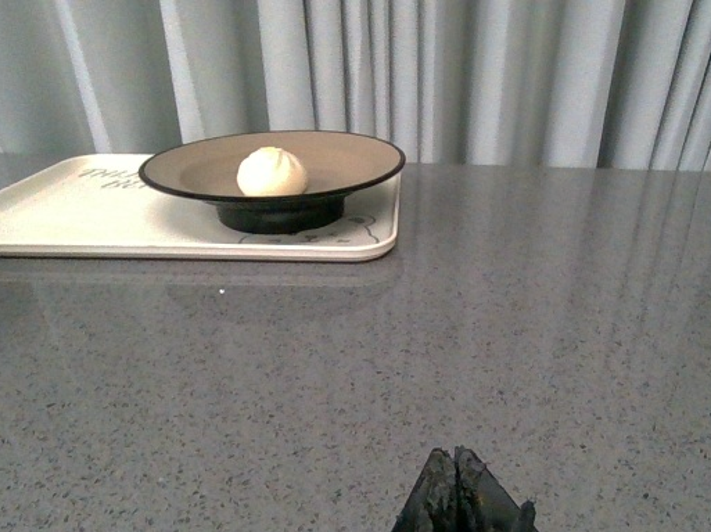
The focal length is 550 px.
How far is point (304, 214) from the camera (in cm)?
45.1
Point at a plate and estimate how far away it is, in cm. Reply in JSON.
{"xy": [345, 162], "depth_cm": 52.7}
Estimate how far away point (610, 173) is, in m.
0.635
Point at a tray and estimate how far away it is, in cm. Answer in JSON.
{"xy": [86, 207], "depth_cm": 51.8}
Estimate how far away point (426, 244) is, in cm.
45.4
